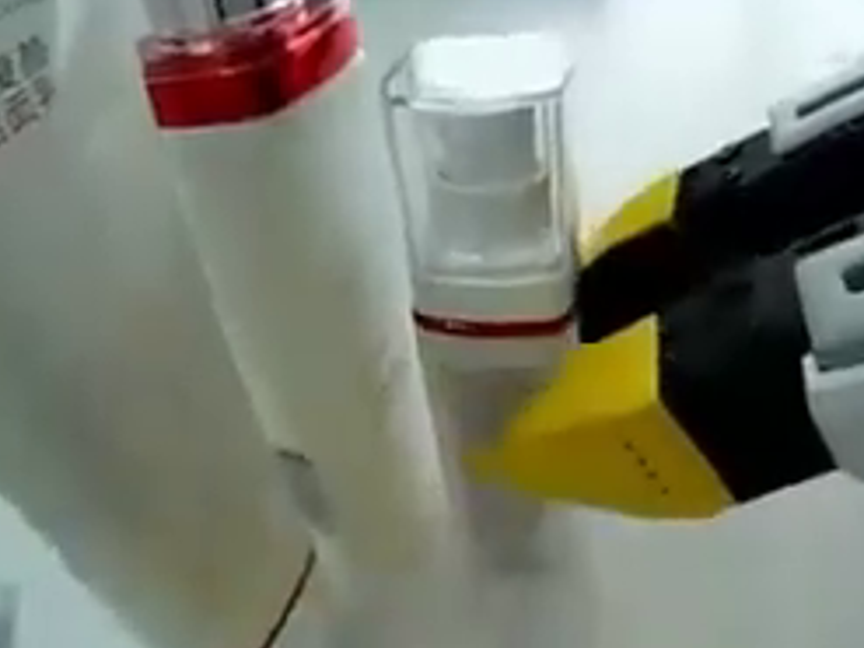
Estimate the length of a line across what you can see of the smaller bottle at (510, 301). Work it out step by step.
True size ≈ 2.5 cm
Edge pixels: (413, 306), (570, 298)
Size in the image = √((570 − 413)² + (306 − 298)²) = 157 px
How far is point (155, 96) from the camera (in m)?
0.102
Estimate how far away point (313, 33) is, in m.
0.111
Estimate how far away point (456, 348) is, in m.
0.124
